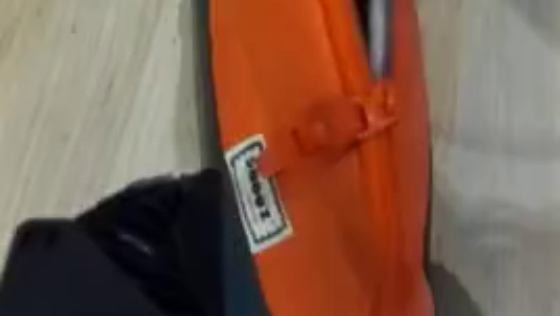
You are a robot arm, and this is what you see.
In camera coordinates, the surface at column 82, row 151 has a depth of 0.299 m.
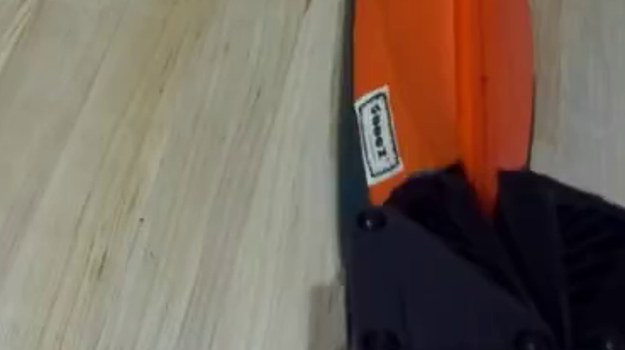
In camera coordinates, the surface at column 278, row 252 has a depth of 0.272 m.
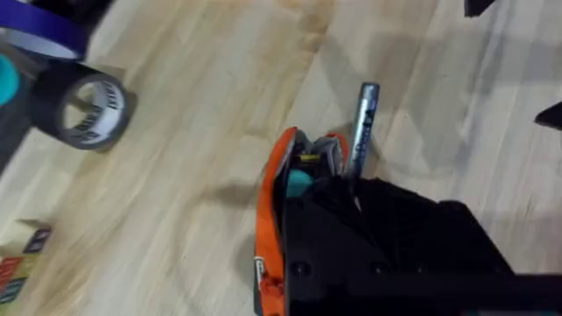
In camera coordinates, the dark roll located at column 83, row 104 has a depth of 0.424 m.
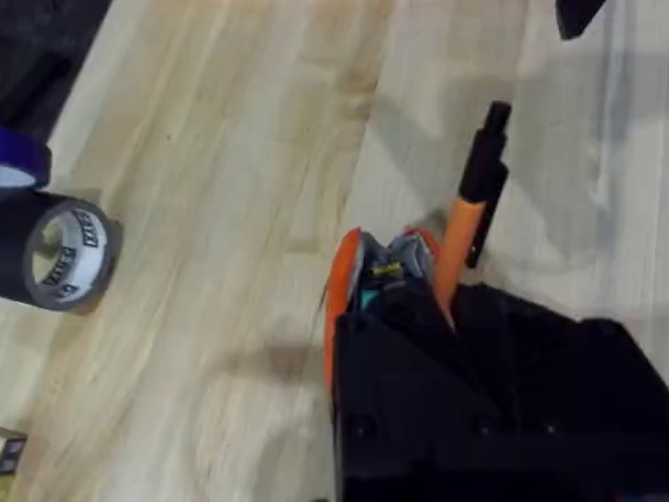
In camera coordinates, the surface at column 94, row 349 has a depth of 0.448 m.
